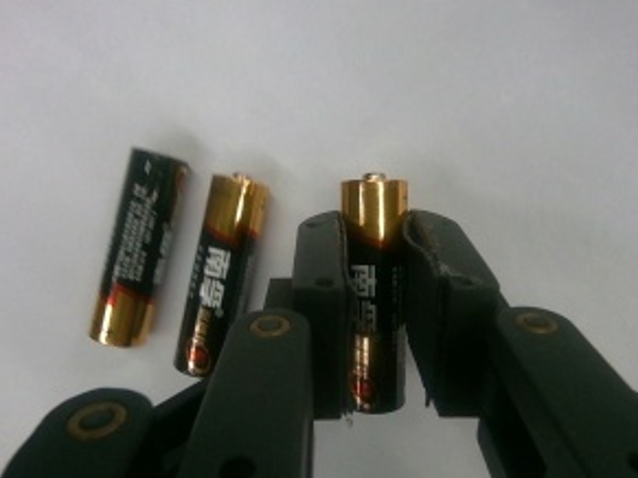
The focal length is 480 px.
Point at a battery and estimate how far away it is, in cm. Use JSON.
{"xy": [154, 183], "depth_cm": 11.5}
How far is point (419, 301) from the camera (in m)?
0.08
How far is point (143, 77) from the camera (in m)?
0.13
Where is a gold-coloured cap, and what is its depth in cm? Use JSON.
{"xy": [373, 200], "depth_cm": 8.8}
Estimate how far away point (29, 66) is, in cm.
13.0
